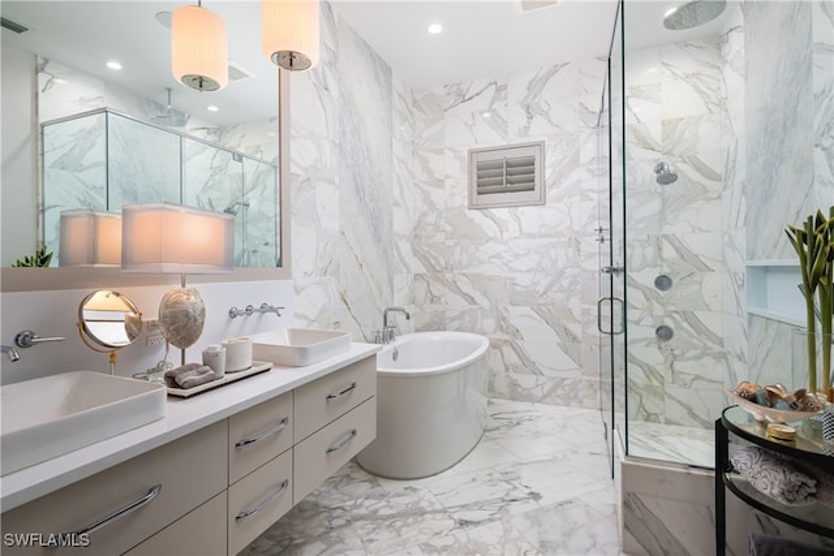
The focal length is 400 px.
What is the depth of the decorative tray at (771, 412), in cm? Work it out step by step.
Endpoints: (731, 395), (822, 410)
Physical size ~ 27.3 cm
Apparent size = sqrt((822 - 731)**2 + (410 - 395)**2) = 92 px
Distance from the camera = focal length * physical size / apparent size = 400 * 27.3 / 92 = 118.7 cm
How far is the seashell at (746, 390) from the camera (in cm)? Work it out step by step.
Endpoints: (733, 390), (759, 390)
Physical size ~ 8.2 cm
Apparent size = 759 - 733 = 26 px
Distance from the camera = focal length * physical size / apparent size = 400 * 8.2 / 26 = 126.2 cm
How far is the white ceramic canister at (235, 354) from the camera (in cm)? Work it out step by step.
Endpoints: (237, 337), (237, 372)
Physical size ~ 12.0 cm
Apparent size = 372 - 337 = 35 px
Distance from the camera = focal length * physical size / apparent size = 400 * 12.0 / 35 = 137.1 cm
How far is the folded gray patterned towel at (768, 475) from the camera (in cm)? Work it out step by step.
Endpoints: (735, 453), (814, 501)
Physical size ~ 26.1 cm
Apparent size = sqrt((814 - 735)**2 + (501 - 453)**2) = 92 px
Distance from the camera = focal length * physical size / apparent size = 400 * 26.1 / 92 = 113.5 cm
